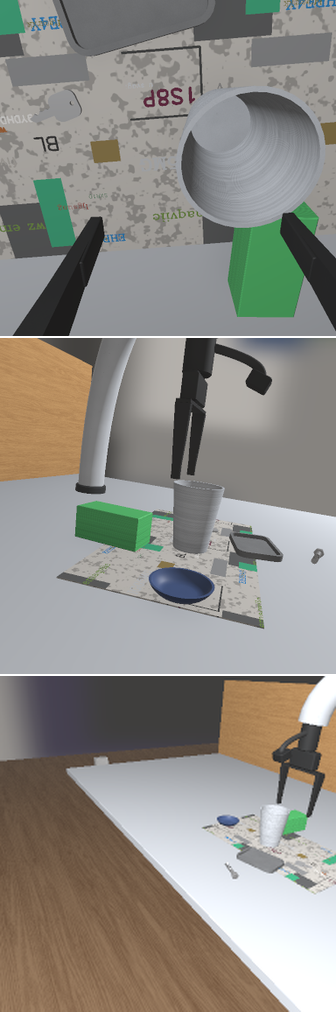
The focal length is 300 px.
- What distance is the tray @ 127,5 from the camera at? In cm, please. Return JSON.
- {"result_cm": 24.2}
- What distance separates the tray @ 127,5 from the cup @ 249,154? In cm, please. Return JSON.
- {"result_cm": 15.3}
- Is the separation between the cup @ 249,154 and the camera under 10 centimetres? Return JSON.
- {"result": false}
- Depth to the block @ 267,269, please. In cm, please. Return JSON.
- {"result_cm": 26.7}
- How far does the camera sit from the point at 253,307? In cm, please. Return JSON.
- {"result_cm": 28.3}
